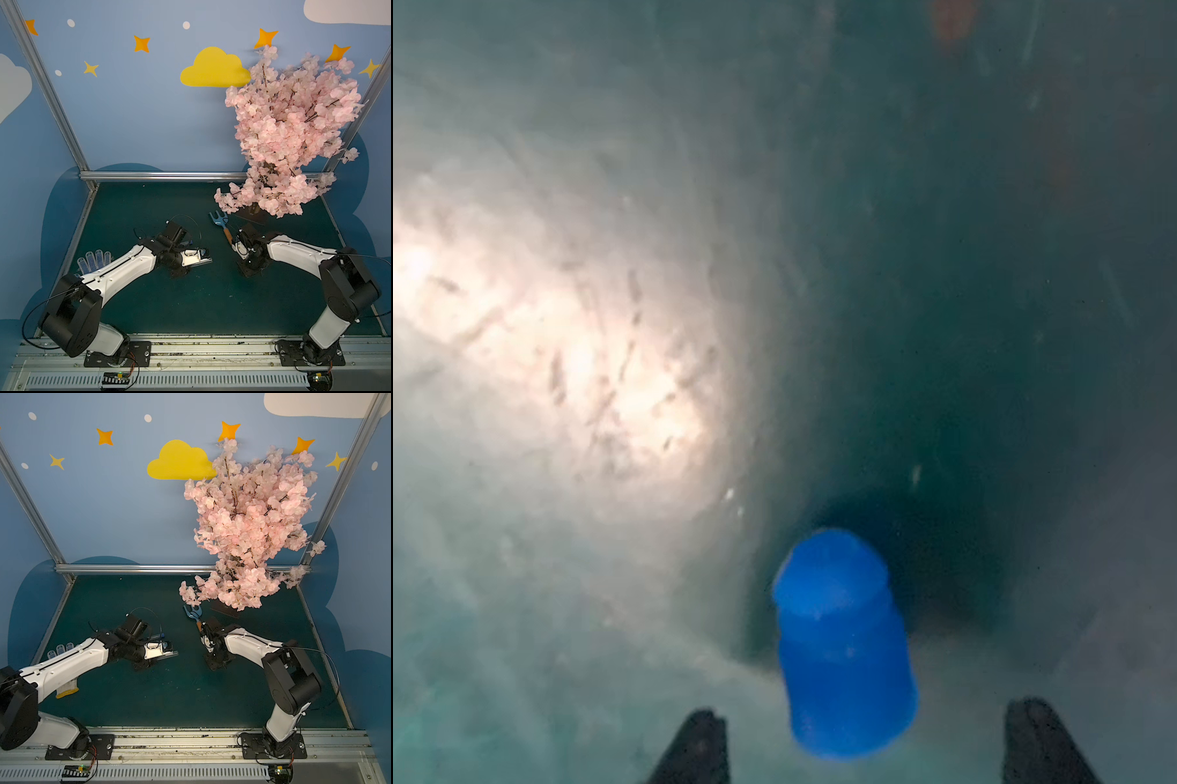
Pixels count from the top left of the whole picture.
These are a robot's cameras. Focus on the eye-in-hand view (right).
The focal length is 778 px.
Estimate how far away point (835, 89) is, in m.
0.085
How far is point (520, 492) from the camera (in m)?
0.102
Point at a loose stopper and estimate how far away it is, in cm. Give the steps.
Pixel: (839, 647)
Endpoints: (777, 655), (906, 630)
Size in the image = √((906 - 777)² + (655 - 630)²) = 131 px
Actual size ≈ 1.5 cm
Depth = focal length × actual size / size in the image = 778 × 1.5 / 131 = 8.9 cm
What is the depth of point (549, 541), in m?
0.104
